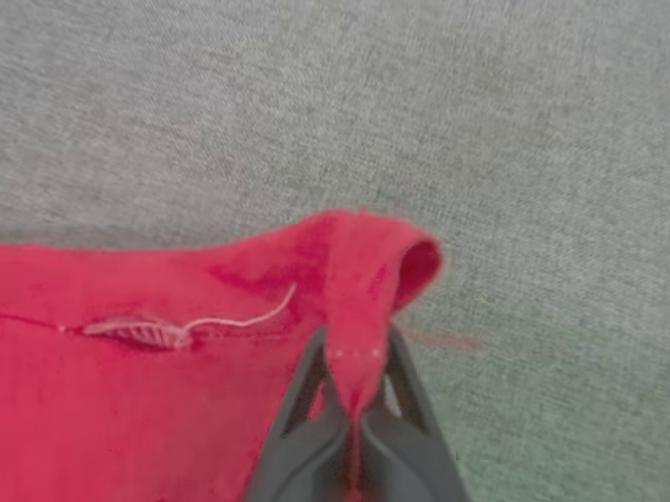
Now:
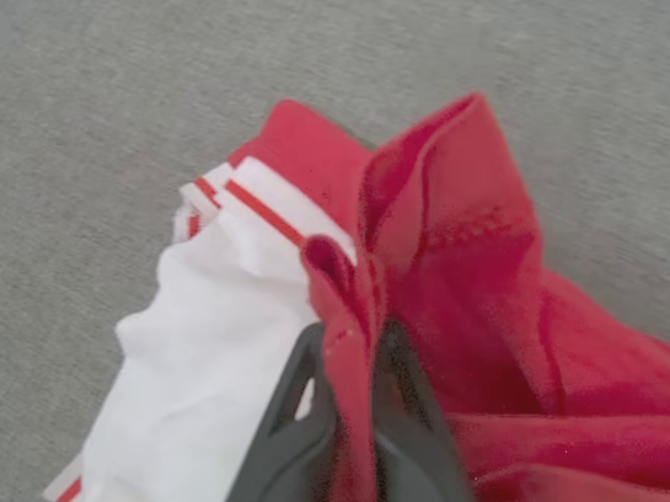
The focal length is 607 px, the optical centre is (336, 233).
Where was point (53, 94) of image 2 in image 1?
out of view
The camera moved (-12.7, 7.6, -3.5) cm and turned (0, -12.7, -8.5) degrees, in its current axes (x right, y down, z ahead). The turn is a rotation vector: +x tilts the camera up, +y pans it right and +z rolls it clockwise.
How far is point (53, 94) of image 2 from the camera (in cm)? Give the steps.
Match in image 1: out of view, so can't triangulate
Depth by eye ~ 22.5 cm
